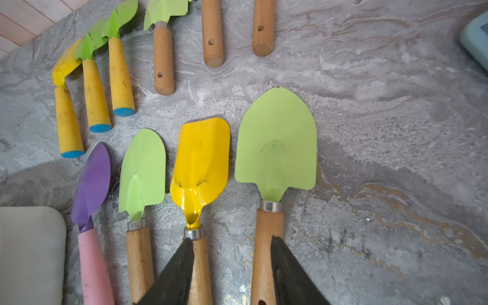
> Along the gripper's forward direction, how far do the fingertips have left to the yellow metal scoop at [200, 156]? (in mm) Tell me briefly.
89 mm.
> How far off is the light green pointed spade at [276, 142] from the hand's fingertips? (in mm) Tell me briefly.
Roughly 91 mm.
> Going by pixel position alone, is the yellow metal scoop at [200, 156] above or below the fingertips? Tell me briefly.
In the photo, the yellow metal scoop at [200, 156] is above the fingertips.
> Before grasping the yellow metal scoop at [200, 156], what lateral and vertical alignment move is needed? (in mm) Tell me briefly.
35 mm to the left and 6 mm up, then it's aligned.
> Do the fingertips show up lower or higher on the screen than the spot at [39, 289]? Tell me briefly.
The fingertips are higher in the camera image.
